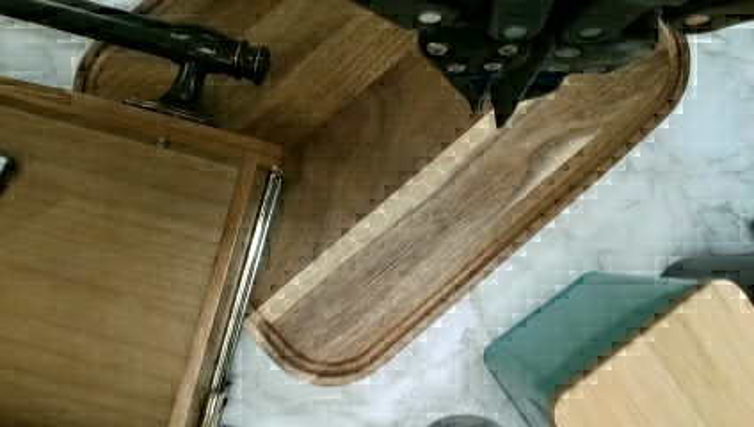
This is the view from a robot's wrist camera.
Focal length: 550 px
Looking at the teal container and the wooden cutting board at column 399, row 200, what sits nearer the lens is the teal container.
